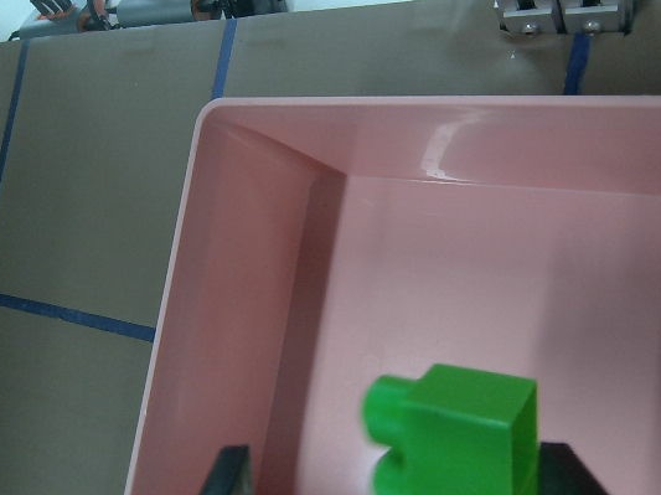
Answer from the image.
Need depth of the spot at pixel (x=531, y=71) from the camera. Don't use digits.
three hundred twenty-one millimetres

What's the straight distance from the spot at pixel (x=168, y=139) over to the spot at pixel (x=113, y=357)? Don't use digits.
one hundred seventy millimetres

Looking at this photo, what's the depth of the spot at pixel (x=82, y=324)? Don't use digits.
four hundred fifty-nine millimetres

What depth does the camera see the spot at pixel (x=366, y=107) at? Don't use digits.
two hundred forty-seven millimetres

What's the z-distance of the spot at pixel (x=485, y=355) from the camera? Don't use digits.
three hundred seven millimetres

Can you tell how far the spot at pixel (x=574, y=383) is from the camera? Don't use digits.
two hundred eighty-four millimetres

